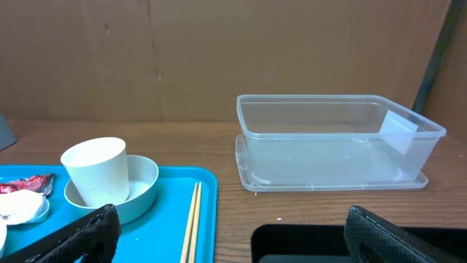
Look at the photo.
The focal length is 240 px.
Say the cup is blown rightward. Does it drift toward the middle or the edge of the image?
the middle
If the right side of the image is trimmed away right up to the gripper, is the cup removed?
no
